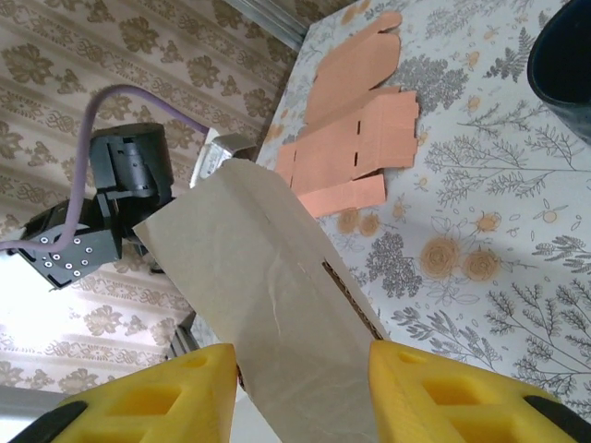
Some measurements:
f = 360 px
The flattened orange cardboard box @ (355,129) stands 1.1 inches high.
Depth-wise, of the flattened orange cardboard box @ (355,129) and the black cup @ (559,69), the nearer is the black cup.
